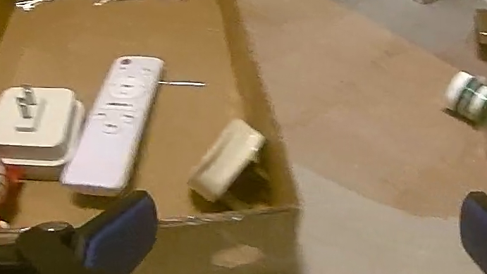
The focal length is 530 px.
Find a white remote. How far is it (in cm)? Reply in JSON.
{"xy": [116, 110], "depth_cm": 34.6}
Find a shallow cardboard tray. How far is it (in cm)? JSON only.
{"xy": [247, 251], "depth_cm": 25.0}
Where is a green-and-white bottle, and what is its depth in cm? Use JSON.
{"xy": [470, 98], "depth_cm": 39.0}
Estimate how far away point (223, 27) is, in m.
0.47
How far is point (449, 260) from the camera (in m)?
0.30
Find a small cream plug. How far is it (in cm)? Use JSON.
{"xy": [225, 163], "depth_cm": 29.2}
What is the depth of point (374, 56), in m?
0.46
